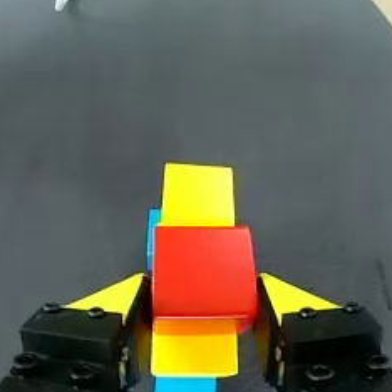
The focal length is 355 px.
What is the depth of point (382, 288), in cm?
22.1
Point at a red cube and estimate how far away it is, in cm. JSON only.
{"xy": [201, 272], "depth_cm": 10.4}
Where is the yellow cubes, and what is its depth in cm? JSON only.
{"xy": [198, 193], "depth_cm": 15.0}
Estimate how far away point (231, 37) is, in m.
0.386
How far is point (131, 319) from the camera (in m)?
0.085
